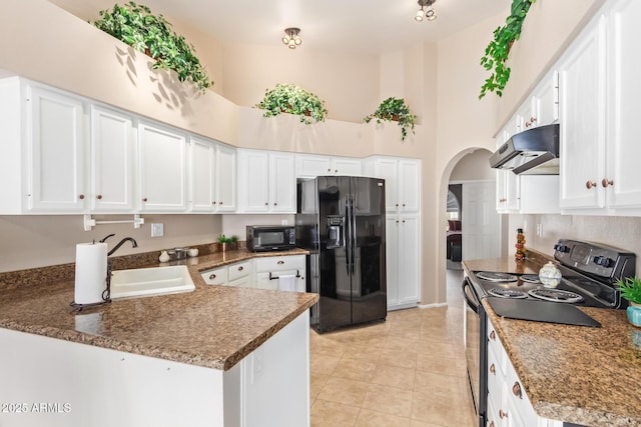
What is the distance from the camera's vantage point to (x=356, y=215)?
146 inches

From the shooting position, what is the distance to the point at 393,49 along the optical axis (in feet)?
15.2

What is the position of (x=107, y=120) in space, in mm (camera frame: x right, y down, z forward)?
(-1461, -639, 2164)

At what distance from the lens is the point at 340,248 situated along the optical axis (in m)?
3.64

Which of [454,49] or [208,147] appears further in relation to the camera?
[454,49]

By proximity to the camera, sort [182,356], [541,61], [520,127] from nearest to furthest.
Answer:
[182,356]
[541,61]
[520,127]

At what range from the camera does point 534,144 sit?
1526 mm

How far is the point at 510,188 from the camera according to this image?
260 centimetres

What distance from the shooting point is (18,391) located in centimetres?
140

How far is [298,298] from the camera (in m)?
1.64

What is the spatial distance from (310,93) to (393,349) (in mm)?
3370

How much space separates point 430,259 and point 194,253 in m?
3.13

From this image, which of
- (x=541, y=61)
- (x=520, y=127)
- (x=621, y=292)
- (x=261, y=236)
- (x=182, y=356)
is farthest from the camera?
(x=261, y=236)

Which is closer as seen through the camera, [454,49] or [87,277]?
[87,277]

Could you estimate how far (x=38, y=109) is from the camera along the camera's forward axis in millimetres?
1744

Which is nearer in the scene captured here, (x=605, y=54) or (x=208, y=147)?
(x=605, y=54)

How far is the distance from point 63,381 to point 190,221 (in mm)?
2326

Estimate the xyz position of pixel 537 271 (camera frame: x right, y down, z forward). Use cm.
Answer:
(171, 46, 249)

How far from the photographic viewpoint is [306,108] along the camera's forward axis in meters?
3.94

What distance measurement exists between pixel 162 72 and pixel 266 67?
2.15 metres

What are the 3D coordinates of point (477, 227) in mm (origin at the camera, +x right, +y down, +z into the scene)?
(3300, 295, 6637)

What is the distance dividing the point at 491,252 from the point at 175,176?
6.14m

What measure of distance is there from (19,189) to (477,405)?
2927 mm
